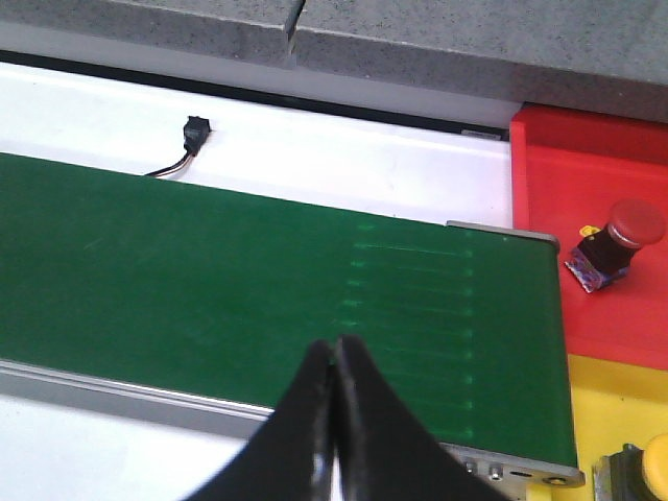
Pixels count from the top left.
Q1. Tell me the distance from the viewpoint to pixel (402,186).
A1. Its depth is about 475 mm.

Q2. how far is it pixel (547,63) to pixel (183,52)
A2. About 331 mm.

Q3. In this image, is pixel (354,171) over 210 mm away from the camera?
A3. Yep.

Q4. In terms of distance from the camera, by what margin does pixel (183,52) exceed pixel (31,388)?
A4. Pixel (183,52) sits 179 mm further back.

Q5. Distance from camera: which is greater, pixel (547,63) or pixel (71,272)?
A5. That would be pixel (547,63).

Q6. What's the depth to pixel (102,406)?
A6. 326 mm or so.

